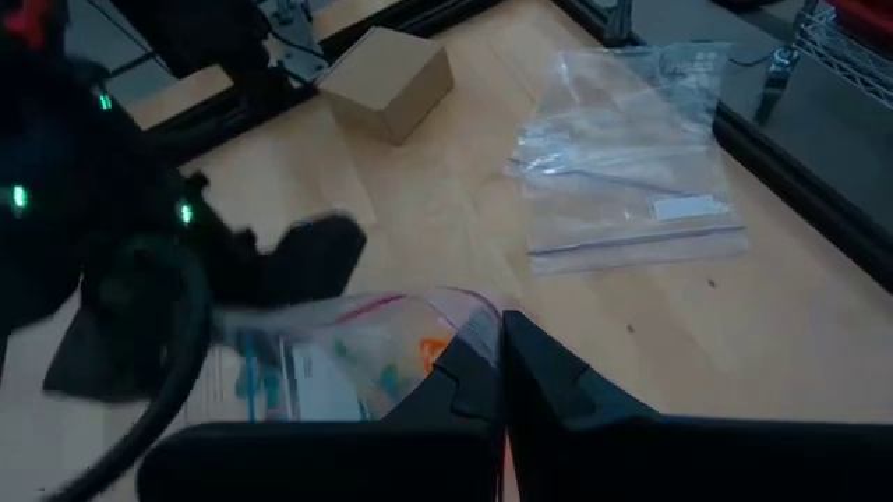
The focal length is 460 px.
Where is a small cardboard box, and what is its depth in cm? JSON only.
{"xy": [385, 82], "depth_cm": 46.6}
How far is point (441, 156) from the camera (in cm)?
46.8
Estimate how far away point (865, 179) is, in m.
1.094
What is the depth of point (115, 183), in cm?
19.6
